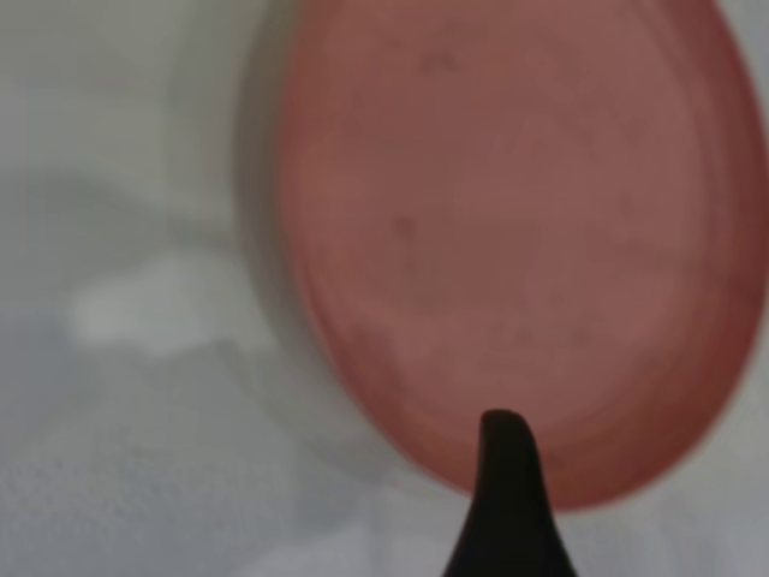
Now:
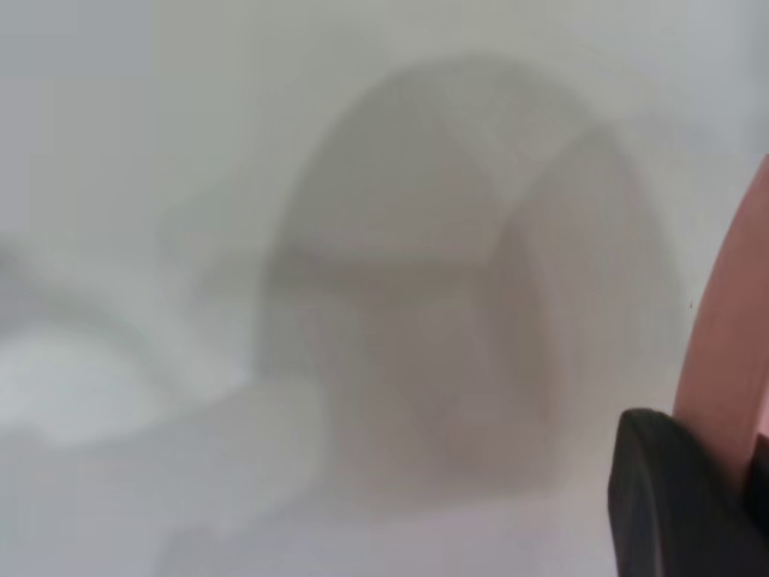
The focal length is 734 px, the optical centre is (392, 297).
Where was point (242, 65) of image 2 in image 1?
out of view
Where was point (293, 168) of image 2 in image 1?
out of view
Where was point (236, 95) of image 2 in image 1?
out of view
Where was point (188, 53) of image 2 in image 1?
out of view
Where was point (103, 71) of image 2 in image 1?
out of view
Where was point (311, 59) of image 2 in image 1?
out of view
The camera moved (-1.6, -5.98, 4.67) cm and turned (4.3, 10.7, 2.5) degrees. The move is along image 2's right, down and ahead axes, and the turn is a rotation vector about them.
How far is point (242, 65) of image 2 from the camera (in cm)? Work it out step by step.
In image 1: out of view, so can't triangulate
Estimated depth: about 17.4 cm
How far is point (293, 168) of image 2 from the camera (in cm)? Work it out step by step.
In image 1: out of view, so can't triangulate
Estimated depth: about 18.0 cm
